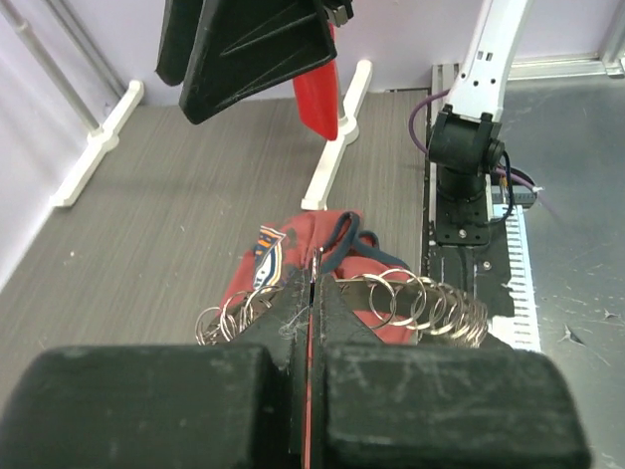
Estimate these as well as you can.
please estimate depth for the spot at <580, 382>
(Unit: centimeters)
approx. 41 centimeters

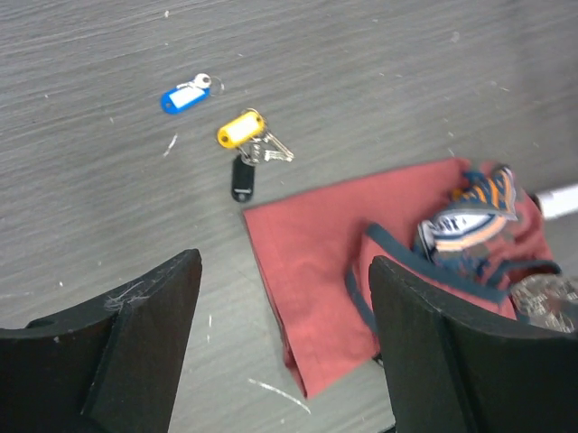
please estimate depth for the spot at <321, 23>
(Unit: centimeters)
approx. 37 centimeters

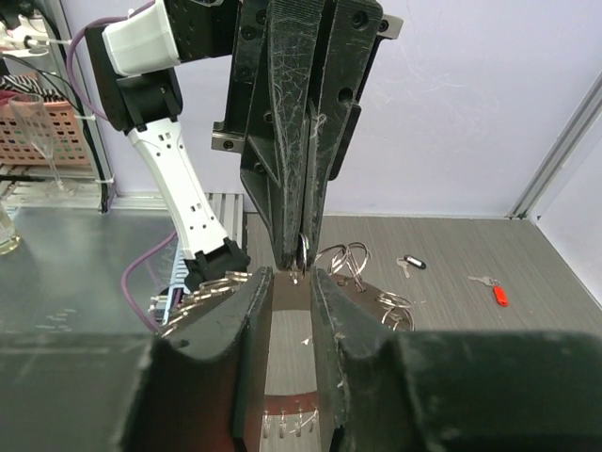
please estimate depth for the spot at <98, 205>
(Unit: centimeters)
approx. 80 centimeters

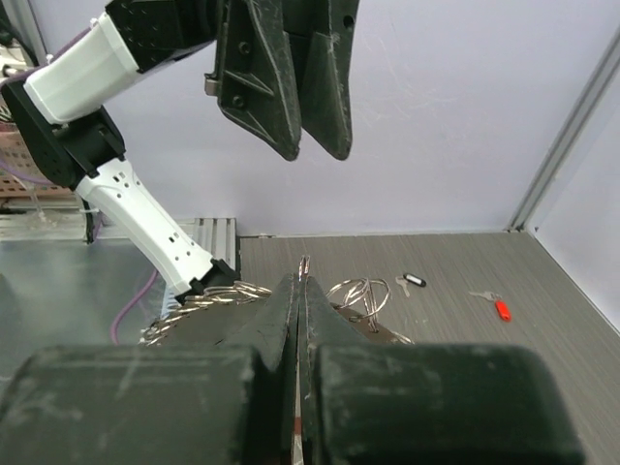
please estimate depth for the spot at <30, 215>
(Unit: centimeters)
approx. 82 centimeters

